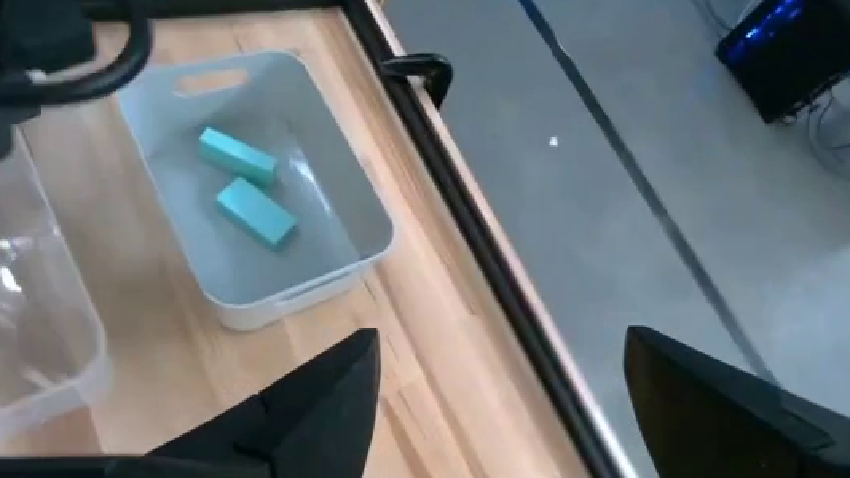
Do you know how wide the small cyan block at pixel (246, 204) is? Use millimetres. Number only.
33
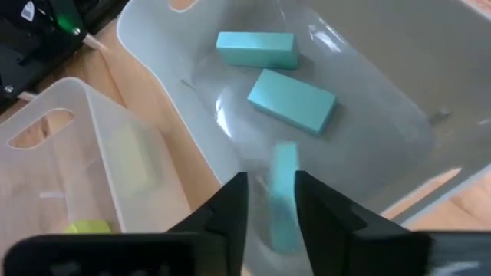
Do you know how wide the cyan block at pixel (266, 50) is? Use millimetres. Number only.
26
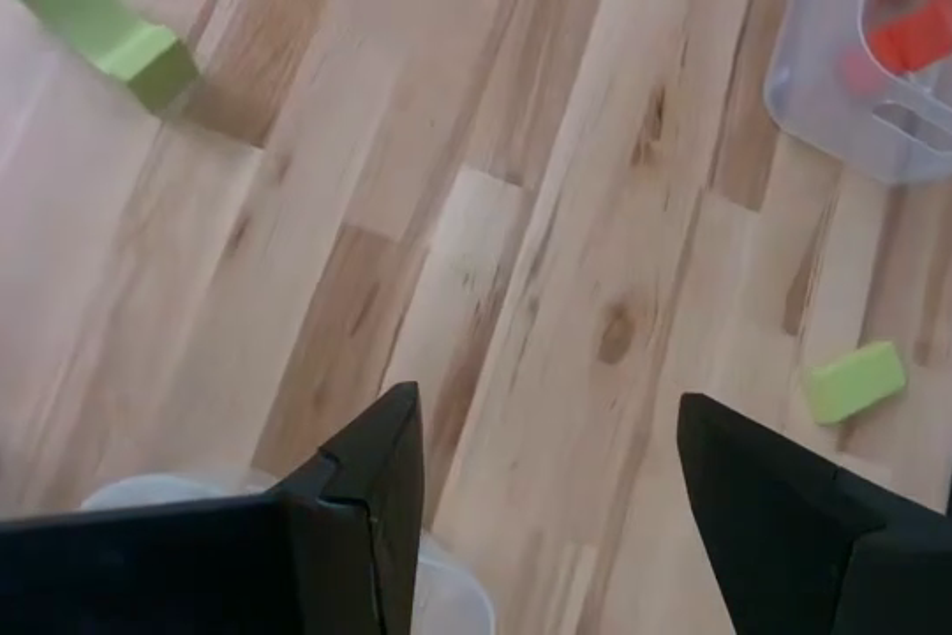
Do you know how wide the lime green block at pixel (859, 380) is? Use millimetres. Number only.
32
